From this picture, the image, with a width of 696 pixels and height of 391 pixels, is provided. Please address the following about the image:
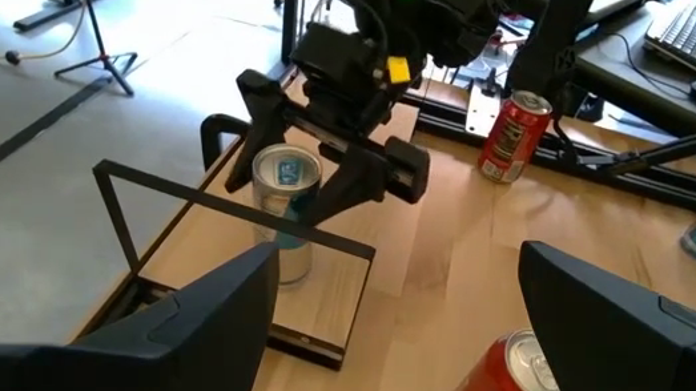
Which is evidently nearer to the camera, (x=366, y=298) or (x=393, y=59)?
(x=393, y=59)

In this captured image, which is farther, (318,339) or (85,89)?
(85,89)

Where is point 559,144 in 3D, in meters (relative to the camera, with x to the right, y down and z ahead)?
(0.339, -0.082, 0.680)

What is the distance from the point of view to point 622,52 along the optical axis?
0.862 metres

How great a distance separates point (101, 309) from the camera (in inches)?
15.39

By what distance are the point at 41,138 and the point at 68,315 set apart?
87.7cm

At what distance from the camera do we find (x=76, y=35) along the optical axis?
233.2cm

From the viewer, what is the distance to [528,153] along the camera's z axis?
0.589m

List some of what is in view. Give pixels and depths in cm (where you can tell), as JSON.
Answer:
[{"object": "can", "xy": [281, 212]}, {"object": "shelf board", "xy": [324, 306], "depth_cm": 39.4}]

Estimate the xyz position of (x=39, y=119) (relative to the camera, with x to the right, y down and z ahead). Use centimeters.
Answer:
(-131.2, -32.6, 182.6)

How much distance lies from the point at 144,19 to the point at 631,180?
2770 mm

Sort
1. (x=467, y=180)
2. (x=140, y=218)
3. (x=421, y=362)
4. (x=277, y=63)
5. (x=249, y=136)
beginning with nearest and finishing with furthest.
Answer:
1. (x=249, y=136)
2. (x=421, y=362)
3. (x=467, y=180)
4. (x=140, y=218)
5. (x=277, y=63)

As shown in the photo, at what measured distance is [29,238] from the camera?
141.4 centimetres

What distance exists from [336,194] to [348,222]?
15.5cm

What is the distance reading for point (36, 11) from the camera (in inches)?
96.74

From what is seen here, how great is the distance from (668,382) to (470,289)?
1.450ft

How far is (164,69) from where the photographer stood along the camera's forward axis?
2.238 m

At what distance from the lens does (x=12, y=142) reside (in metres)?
1.702
